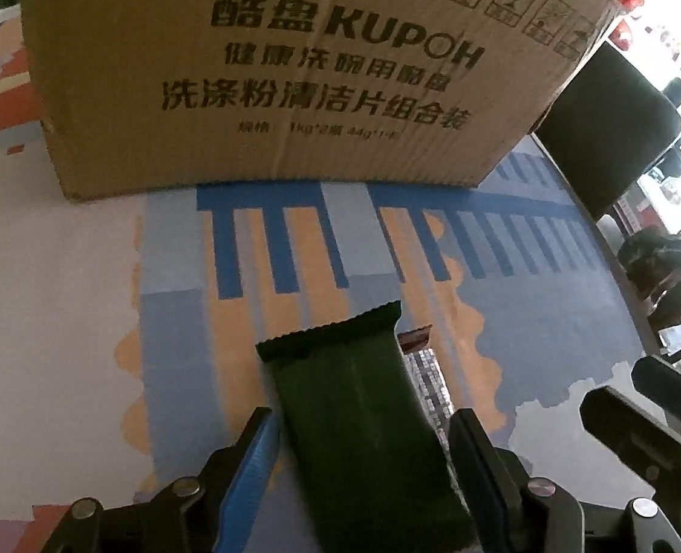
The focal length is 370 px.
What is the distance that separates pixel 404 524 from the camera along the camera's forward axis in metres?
0.10

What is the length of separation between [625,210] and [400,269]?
1.99 meters

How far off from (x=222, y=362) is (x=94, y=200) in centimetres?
10.2

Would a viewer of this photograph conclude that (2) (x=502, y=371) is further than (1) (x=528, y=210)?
No

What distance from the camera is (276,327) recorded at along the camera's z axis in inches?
5.55

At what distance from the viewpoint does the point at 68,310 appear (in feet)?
0.39

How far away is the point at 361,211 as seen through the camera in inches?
7.27

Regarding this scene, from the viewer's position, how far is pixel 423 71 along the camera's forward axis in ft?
0.43

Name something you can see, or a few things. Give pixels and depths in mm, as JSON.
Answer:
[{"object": "brown cardboard box", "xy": [302, 50], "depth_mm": 114}, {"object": "dark green snack packet", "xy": [366, 443], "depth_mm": 109}]

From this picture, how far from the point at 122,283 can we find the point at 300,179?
0.10m

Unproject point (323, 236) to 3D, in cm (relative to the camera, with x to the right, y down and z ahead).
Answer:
(-0.8, -1.9, 17.0)

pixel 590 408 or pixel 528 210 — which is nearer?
pixel 590 408

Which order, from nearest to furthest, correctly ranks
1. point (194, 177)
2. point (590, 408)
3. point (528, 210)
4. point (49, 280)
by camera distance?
1. point (590, 408)
2. point (49, 280)
3. point (194, 177)
4. point (528, 210)

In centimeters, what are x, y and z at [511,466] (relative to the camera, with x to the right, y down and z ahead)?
(4.4, 4.8, 7.9)

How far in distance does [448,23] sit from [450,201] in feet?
0.38

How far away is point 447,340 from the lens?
6.27 inches

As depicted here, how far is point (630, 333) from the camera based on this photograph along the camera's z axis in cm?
20.9

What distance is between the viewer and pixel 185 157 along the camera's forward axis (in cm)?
14.4
